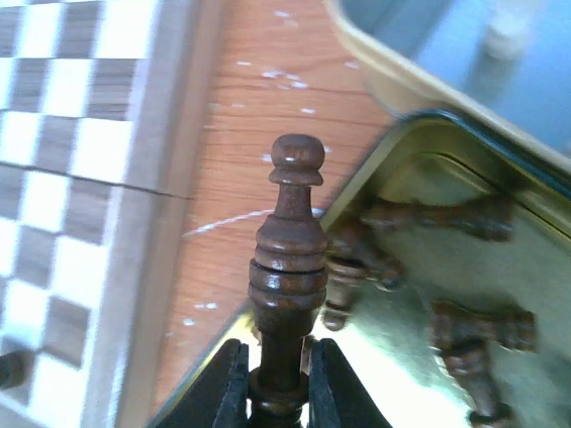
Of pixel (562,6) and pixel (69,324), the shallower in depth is pixel (562,6).
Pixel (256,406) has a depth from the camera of 3.2 in.
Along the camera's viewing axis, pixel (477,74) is 5.8 in out.
